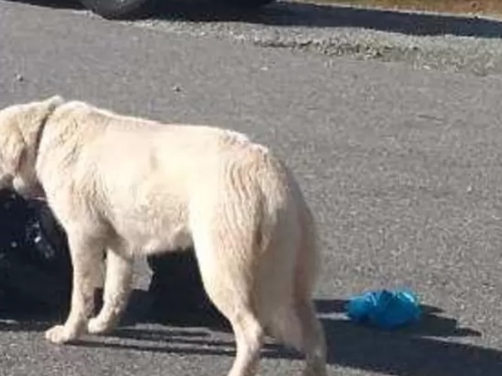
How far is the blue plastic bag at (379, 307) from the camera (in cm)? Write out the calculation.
Edges: (345, 306), (423, 313)
True size ≈ 26.4 cm
Apparent size = sqrt((423 - 345)^2 + (313 - 306)^2) = 78 px
Focal length ≈ 1820 px
Distance from the camera = focal length * true size / apparent size = 1820 * 26.4 / 78 = 616.0 cm
